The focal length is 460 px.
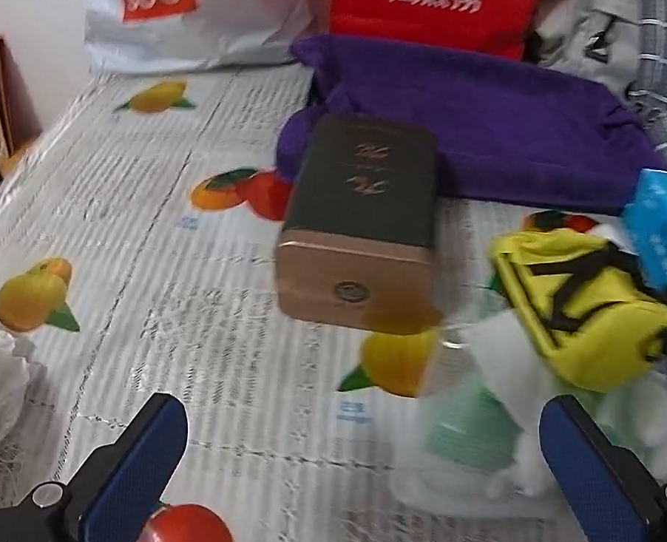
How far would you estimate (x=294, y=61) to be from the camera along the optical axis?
18.37 inches

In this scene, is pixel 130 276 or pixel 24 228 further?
pixel 24 228

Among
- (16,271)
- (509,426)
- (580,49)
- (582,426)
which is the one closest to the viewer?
(582,426)

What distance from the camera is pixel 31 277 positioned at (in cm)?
26.4

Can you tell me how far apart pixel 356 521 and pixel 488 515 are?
6.4cm

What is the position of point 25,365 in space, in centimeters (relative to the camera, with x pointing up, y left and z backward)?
(-5.3, 17.7, -21.3)

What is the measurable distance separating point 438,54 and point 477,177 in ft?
0.67

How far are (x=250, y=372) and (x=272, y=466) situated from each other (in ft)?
0.17

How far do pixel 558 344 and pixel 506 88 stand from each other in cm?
36.3

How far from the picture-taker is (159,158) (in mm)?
349

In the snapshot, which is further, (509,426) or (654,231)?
(654,231)

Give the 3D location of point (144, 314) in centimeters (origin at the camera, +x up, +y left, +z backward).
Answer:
(-2.6, 11.3, -25.4)

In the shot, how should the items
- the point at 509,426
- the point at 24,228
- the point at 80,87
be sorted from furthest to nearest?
the point at 80,87 → the point at 24,228 → the point at 509,426

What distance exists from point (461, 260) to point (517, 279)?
0.07 m

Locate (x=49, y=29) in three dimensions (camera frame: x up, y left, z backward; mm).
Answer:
(376, 454, -536)

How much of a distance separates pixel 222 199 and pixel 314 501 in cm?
21.5

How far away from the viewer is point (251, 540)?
0.18 meters

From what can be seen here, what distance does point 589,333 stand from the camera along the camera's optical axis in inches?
6.75

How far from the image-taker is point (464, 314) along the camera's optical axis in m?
0.27

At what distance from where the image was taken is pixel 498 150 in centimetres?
37.0

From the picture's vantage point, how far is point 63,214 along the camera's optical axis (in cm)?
30.3

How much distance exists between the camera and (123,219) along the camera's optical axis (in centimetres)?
30.2

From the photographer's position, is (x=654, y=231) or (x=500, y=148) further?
(x=500, y=148)
